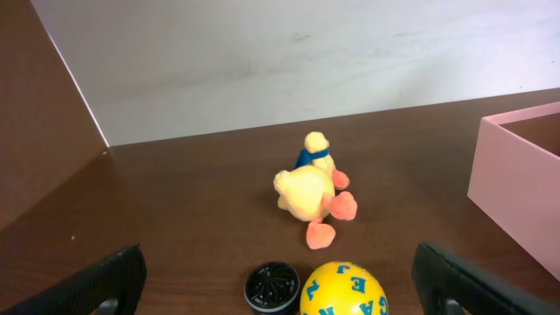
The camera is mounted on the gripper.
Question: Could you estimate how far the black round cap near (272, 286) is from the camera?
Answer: Maybe 25.3 cm.

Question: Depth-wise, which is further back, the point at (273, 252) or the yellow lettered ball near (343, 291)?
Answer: The point at (273, 252) is the more distant one.

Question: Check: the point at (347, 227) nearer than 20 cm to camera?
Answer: no

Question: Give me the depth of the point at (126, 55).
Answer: Looks like 60.6 cm.

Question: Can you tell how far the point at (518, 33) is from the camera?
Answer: Approximately 50.6 cm.

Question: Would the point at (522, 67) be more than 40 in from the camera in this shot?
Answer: no

